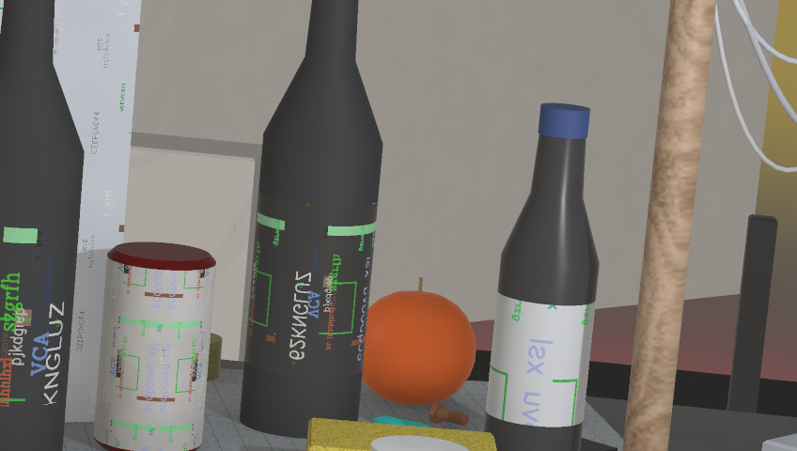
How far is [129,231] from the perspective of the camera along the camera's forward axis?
417.1cm

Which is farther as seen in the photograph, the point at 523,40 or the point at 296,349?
the point at 523,40

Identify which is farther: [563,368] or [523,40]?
[523,40]

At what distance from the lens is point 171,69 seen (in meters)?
5.996

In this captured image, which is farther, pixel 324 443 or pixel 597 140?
pixel 597 140

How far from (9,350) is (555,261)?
32.8cm

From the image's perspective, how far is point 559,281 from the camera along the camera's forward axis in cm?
180.6

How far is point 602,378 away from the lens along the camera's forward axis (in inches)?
246.94

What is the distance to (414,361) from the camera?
1.980 meters

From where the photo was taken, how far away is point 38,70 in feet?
5.707

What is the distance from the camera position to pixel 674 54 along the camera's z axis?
1.734m

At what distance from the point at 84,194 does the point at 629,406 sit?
0.363 metres

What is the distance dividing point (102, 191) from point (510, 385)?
11.04 inches

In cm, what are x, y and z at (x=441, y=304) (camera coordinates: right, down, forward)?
(2.8, 5.3, 200.0)

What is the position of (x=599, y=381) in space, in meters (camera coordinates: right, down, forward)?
(0.414, 0.323, 6.233)

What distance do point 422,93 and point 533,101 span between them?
347 millimetres

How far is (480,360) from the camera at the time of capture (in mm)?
6336
